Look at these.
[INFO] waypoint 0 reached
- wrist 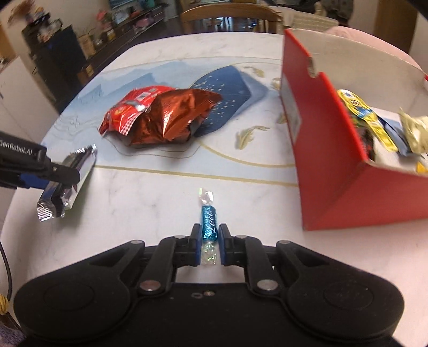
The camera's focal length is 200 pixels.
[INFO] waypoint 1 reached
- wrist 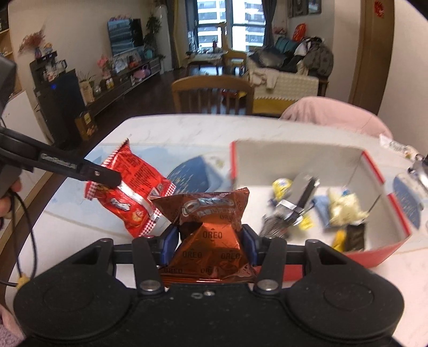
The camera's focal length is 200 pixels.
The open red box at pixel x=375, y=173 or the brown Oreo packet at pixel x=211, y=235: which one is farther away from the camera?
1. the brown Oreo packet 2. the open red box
2
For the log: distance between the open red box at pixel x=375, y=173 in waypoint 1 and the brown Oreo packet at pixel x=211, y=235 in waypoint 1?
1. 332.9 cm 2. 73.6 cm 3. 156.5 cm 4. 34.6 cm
4
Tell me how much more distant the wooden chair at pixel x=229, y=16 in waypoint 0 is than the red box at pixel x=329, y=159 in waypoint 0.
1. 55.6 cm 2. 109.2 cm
1
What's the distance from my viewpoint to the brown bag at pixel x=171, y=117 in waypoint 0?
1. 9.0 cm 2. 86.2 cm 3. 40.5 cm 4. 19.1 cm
4
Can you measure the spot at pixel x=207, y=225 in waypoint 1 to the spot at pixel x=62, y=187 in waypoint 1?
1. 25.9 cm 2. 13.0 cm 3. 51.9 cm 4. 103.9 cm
3
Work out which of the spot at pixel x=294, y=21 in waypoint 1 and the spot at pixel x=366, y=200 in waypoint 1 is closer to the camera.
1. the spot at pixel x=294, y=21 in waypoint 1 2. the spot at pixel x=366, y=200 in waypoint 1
2
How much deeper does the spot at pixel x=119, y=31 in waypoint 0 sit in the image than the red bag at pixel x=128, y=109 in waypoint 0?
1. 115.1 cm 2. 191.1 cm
2
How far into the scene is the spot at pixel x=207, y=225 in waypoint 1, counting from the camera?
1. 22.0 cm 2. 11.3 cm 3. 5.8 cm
2
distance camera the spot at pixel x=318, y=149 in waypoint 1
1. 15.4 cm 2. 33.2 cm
2
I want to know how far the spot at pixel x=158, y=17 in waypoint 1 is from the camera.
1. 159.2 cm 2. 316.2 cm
2
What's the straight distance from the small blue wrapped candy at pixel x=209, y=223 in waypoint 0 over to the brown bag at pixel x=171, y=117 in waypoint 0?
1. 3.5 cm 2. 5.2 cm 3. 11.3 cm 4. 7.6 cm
3
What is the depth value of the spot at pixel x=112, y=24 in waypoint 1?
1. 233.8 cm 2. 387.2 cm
1
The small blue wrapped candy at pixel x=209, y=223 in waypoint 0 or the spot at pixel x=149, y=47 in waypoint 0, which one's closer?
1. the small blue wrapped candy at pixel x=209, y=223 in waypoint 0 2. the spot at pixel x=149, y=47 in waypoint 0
1
